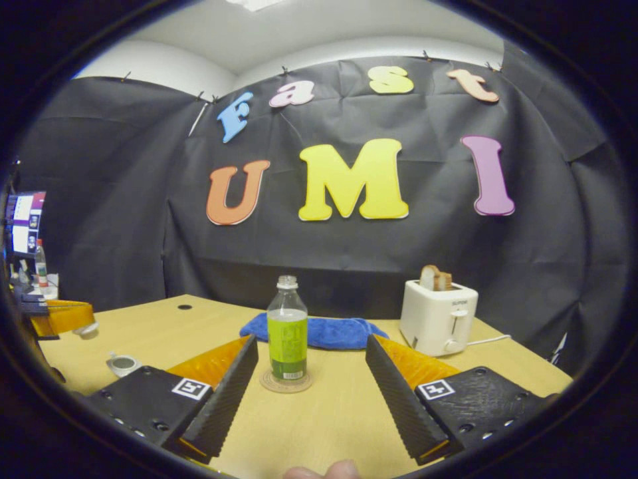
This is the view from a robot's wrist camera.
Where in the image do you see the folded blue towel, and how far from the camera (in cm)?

x=319, y=333, 49 cm

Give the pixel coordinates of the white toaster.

x=436, y=315

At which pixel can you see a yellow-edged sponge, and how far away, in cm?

I don't see a yellow-edged sponge.

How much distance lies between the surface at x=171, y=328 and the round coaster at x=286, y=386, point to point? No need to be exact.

approx. 40 cm

